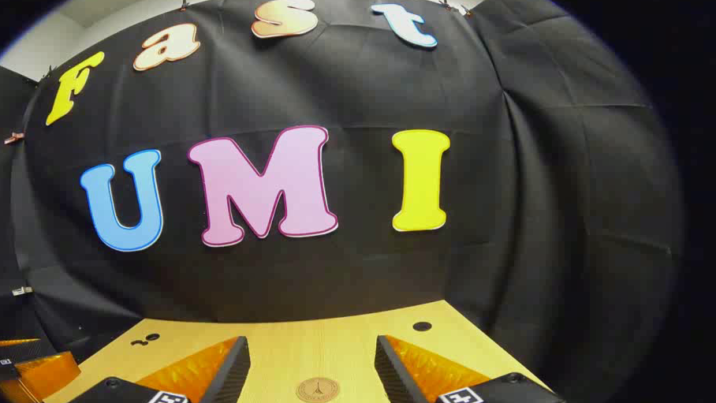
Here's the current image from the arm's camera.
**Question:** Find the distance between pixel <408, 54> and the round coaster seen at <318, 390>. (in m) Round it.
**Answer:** roughly 1.02 meters

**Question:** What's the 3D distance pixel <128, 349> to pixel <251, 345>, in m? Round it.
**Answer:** Around 0.42 meters, point to point.

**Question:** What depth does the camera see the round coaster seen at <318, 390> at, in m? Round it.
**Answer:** 0.37 meters, roughly.

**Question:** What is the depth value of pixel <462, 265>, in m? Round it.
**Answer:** It's roughly 0.74 meters from the lens.

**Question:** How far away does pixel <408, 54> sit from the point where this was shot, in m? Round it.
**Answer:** It's about 0.66 meters away.

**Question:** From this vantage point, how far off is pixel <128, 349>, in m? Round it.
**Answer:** 0.39 meters.

